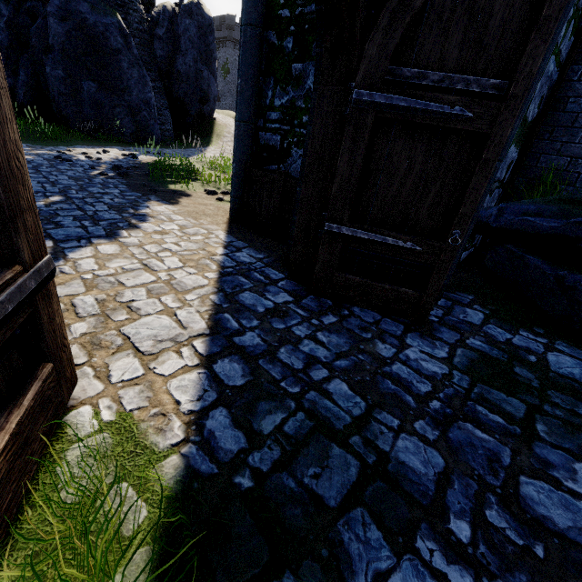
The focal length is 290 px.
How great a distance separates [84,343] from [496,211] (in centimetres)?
480

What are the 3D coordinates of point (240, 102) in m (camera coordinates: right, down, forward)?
(-0.88, -3.31, 5.10)

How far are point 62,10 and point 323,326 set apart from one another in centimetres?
2129

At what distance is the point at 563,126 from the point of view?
4.31 meters

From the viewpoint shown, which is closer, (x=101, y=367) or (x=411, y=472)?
(x=411, y=472)

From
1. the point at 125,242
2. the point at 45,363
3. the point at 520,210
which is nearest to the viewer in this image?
the point at 45,363

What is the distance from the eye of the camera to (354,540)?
1.40 m

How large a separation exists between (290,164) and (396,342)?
350 centimetres

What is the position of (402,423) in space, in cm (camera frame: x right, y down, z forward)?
(79, 94, 206)

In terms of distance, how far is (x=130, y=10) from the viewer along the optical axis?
18.3 m

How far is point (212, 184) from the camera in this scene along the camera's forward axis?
9367 mm

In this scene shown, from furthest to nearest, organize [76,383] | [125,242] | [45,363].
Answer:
1. [125,242]
2. [76,383]
3. [45,363]

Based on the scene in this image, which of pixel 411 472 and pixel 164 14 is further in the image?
pixel 164 14

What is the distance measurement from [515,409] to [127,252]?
4.46 m

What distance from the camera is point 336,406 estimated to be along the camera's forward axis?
2.10 m

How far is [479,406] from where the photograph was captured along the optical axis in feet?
7.58

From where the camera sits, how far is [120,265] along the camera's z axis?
3482 millimetres

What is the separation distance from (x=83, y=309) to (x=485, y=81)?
12.9 feet

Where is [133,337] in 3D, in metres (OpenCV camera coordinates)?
(-1.31, 0.39, 2.41)

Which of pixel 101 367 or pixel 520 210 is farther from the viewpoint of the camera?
pixel 520 210

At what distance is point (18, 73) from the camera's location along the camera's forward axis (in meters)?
15.7

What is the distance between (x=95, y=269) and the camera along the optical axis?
10.9 feet

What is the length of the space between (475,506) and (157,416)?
1918 millimetres
